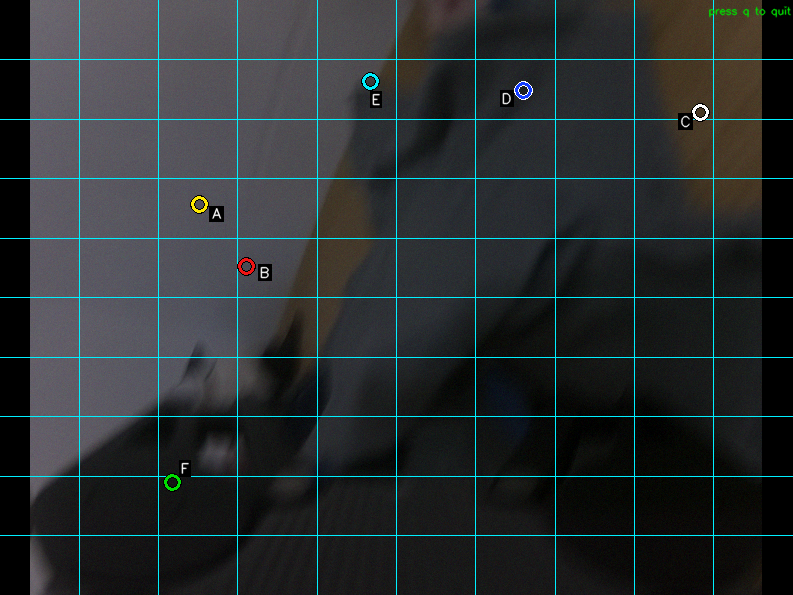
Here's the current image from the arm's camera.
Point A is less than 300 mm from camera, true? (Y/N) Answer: N.
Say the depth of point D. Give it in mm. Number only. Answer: 229
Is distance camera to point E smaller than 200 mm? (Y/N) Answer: N.
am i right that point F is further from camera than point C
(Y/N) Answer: N.
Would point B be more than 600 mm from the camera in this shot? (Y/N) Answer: Y.
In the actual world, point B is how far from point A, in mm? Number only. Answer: 194
